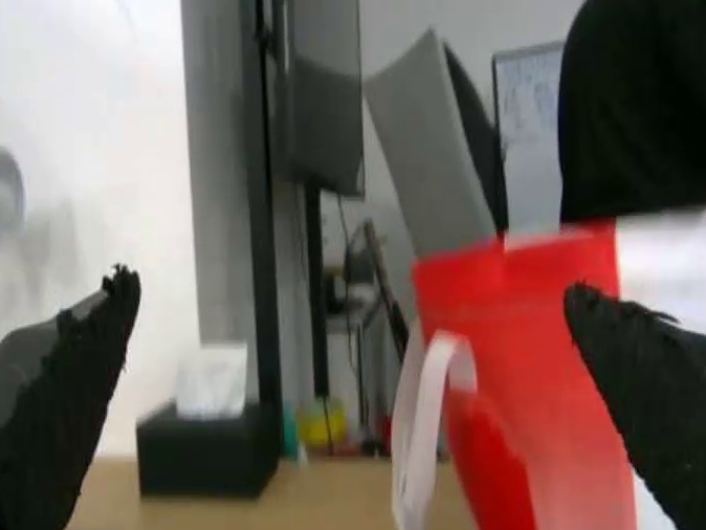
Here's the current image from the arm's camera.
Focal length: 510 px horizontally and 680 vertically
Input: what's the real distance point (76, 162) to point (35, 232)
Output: 0.145 meters.
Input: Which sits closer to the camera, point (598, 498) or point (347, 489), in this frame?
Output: Point (598, 498).
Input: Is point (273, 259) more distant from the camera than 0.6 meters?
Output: Yes.
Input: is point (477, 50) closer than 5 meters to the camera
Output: Yes.
